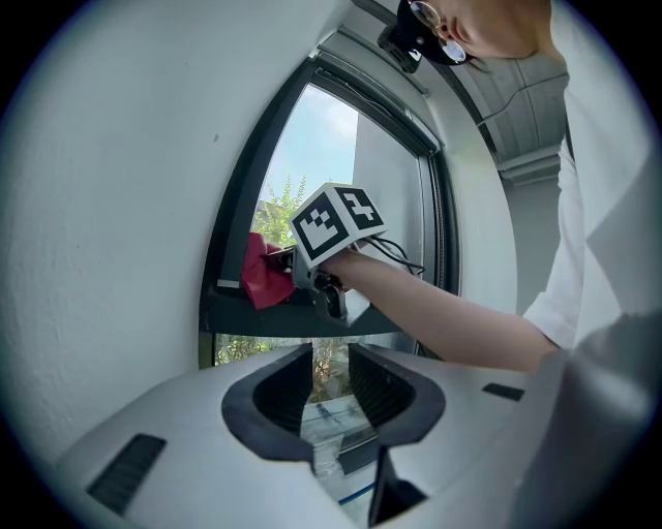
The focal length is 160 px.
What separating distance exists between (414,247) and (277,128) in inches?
25.45

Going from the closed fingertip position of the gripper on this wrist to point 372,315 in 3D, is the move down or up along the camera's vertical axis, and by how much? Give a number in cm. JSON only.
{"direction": "down", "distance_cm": 6.1}

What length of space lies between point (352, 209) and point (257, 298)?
0.180 m

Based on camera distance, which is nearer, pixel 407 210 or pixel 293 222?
pixel 293 222

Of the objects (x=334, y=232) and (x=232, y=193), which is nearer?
(x=334, y=232)

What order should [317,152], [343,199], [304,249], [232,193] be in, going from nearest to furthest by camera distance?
[343,199]
[304,249]
[232,193]
[317,152]

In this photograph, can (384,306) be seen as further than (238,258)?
No

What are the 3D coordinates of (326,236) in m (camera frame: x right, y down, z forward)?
(-0.003, -0.030, 0.146)

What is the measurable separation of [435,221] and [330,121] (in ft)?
1.901

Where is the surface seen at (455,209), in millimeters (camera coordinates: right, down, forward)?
(555, -256, 556)

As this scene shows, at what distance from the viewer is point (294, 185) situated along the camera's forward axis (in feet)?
1.212

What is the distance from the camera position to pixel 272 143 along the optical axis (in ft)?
0.786

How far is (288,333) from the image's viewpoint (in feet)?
0.833

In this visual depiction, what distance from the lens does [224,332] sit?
8.05 inches

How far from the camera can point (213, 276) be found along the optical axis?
0.640 feet

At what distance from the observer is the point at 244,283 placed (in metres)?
0.214

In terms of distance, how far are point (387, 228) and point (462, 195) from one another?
70.4cm

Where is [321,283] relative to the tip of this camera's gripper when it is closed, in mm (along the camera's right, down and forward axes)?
(-18, -33, 80)

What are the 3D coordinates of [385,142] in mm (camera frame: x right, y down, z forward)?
(257, -577, 584)

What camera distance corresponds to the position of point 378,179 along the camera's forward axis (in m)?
0.560

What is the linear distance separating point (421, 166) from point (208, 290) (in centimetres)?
96.6

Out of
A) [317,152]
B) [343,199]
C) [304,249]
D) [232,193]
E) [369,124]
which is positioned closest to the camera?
[343,199]

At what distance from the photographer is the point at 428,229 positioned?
59.9 centimetres

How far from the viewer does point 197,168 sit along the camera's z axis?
91 millimetres

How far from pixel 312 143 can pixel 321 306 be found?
48.5 cm

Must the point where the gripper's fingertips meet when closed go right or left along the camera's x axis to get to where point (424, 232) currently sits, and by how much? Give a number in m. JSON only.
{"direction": "right", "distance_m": 0.407}

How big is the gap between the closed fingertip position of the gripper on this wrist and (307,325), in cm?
17.7
